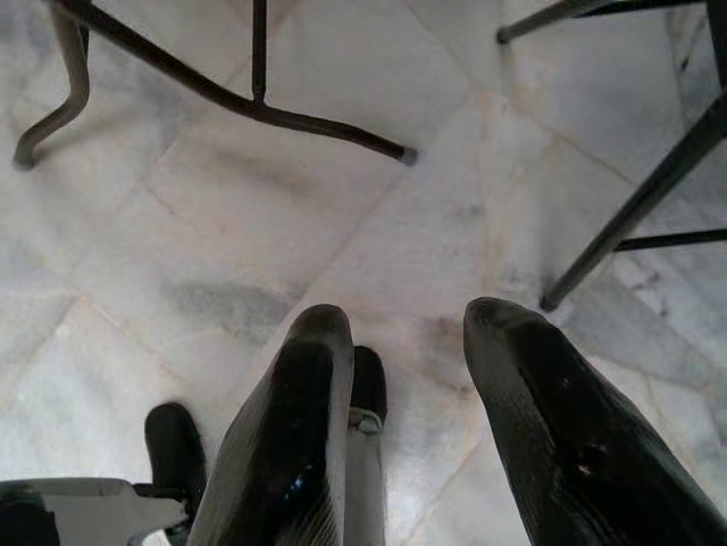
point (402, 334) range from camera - 0.657m
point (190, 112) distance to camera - 0.729m
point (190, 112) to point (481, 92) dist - 0.459m
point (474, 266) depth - 0.665m
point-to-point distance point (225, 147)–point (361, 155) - 0.215m
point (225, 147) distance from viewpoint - 0.715m
